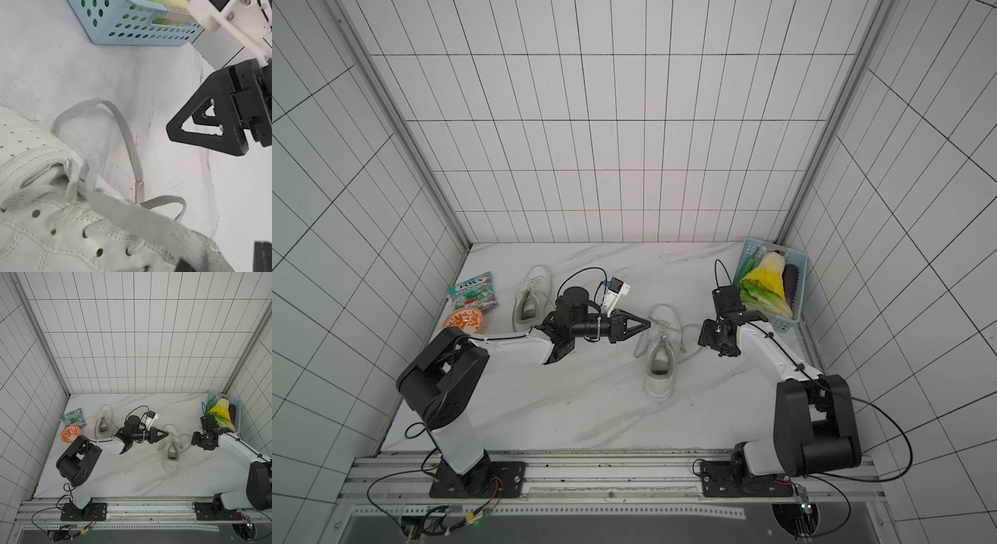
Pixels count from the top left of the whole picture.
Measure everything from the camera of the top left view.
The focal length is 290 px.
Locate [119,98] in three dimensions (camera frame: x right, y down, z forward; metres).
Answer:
(-0.016, -0.041, 0.345)

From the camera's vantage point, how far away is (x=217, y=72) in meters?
0.21

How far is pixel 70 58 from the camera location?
33.4 centimetres

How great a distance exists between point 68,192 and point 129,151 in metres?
0.12

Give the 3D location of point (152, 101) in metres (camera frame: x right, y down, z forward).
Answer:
(0.023, -0.042, 0.374)

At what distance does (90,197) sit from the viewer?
0.622 feet

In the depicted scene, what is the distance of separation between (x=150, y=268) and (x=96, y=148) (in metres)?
0.15

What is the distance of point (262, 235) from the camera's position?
367 mm

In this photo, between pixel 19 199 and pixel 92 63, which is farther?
pixel 92 63

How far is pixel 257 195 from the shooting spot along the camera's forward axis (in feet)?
1.32

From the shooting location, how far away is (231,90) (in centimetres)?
20.2

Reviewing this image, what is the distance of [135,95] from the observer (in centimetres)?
36.3

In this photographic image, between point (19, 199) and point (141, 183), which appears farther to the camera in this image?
point (141, 183)

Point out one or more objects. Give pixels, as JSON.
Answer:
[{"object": "lace", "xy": [141, 212]}]

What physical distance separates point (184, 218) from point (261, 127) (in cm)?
15.0

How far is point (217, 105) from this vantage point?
21.2 centimetres

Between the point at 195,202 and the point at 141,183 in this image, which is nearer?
the point at 141,183

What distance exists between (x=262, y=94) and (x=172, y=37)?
270 millimetres
